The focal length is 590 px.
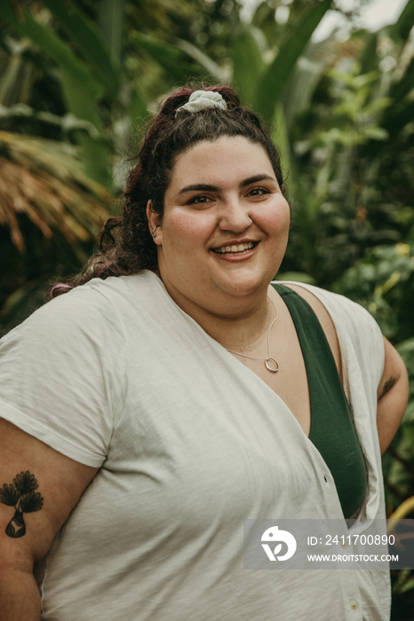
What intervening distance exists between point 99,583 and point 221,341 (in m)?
0.60

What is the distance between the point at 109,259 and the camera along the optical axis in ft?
5.17

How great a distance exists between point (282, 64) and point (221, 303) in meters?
2.16

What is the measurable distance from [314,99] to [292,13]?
96 cm

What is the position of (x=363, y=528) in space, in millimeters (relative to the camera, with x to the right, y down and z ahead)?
(397, 552, 1482)

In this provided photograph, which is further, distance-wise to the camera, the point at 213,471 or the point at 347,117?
the point at 347,117

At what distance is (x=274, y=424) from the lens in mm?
1287

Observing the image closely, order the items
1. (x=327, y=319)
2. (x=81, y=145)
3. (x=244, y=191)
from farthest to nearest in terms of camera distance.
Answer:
(x=81, y=145)
(x=327, y=319)
(x=244, y=191)

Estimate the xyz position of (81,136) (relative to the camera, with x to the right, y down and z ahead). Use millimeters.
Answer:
(-719, -999, 3350)

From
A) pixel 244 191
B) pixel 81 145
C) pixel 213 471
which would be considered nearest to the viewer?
pixel 213 471

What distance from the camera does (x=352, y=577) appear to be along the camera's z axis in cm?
137

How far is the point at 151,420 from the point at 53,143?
2.66 m

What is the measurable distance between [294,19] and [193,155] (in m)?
4.66

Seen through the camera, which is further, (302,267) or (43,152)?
(302,267)

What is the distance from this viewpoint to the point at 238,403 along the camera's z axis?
128 centimetres

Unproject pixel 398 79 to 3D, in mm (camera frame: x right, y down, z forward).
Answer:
(1403, -1696, 4289)

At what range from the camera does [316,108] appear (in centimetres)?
536

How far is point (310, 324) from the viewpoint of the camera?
1.61m

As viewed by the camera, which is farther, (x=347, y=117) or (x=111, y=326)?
(x=347, y=117)

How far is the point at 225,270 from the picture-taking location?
1352 mm

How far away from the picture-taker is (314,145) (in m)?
3.88

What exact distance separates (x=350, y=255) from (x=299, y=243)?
18.0 inches

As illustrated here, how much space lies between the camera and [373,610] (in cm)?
141
